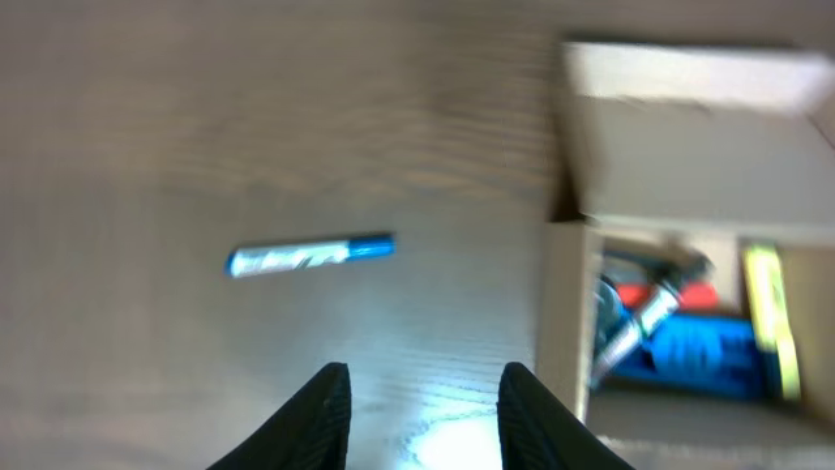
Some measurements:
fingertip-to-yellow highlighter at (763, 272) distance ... 14.0 inches
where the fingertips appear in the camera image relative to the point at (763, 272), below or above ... below
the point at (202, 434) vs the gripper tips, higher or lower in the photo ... lower
